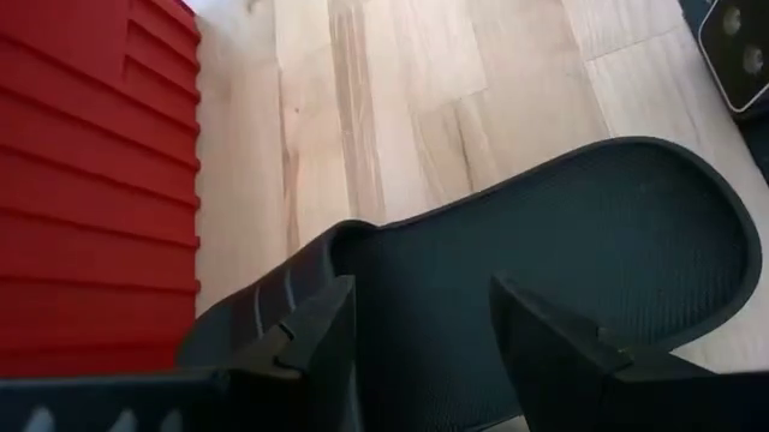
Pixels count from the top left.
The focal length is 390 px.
- gripper tip distance to the black slide at pixel <618, 229>: 10.3 cm.
